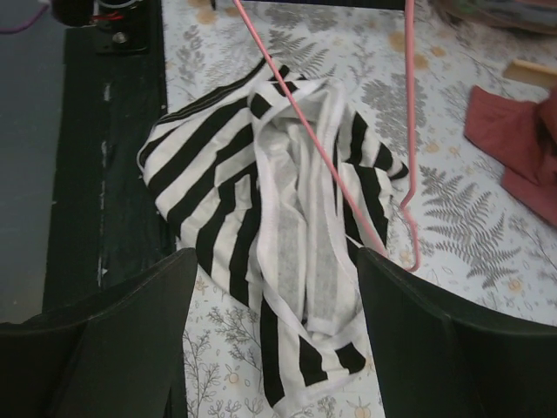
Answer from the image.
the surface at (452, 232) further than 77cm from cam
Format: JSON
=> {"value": false}
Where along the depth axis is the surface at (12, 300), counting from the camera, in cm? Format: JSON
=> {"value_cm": 34.1}
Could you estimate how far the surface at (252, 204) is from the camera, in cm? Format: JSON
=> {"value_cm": 37.5}
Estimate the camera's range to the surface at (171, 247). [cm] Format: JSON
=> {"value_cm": 37.3}
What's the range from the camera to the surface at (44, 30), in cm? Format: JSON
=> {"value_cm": 46.9}
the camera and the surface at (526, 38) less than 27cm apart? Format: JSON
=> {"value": false}
